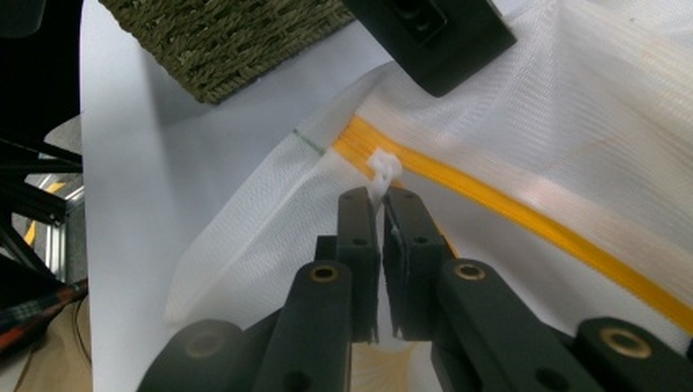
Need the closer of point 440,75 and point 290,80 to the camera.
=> Point 440,75.
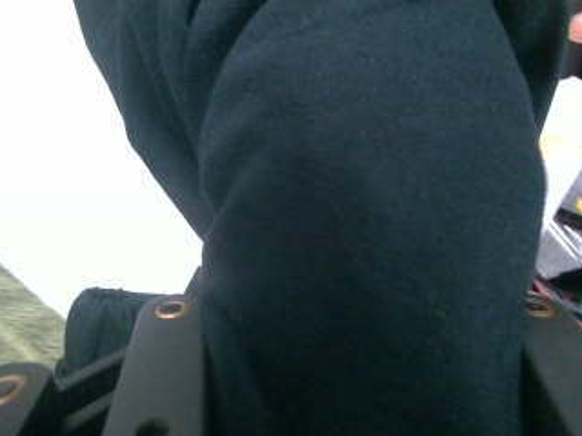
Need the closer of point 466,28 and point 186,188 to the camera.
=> Point 466,28.
